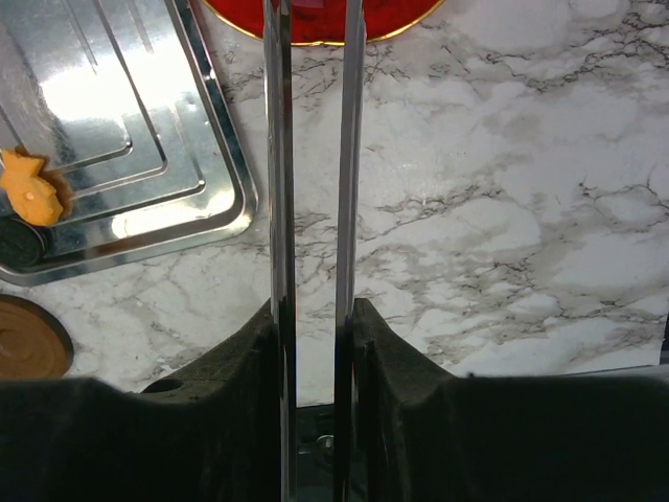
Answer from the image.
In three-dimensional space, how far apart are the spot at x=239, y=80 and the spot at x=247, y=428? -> 28.3 cm
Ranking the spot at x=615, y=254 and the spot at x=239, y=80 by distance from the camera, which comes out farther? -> the spot at x=615, y=254
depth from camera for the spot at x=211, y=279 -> 37.3 cm
